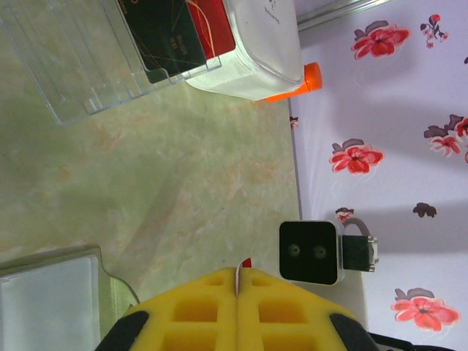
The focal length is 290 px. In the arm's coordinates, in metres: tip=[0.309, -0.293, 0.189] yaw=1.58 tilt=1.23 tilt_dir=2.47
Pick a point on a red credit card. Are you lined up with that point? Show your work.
Red credit card: at (208, 12)
Spot straight below the gripper: left of the picture
Offset right in the picture ≈ 0.056 m
Offset up in the picture ≈ 0.194 m
Picture right, in the arm's axes = (cos(yaw), sin(yaw)) = (cos(1.58), sin(1.58)) = (-0.009, 1.000)
Picture up, in the arm's axes = (-sin(yaw), cos(yaw)) = (-1.000, -0.009)
Move = offset right · picture right + offset up · picture up = 0.056 · (-0.009, 1.000) + 0.194 · (-1.000, -0.009) = (-0.195, 0.054) m
Target = tip + move = (0.309, -0.293) + (-0.195, 0.054) = (0.114, -0.239) m
Length of the move = √((-0.195)² + 0.054²) = 0.202 m
Lined up (within 0.02 m)? 0.202 ≥ 0.02, so no
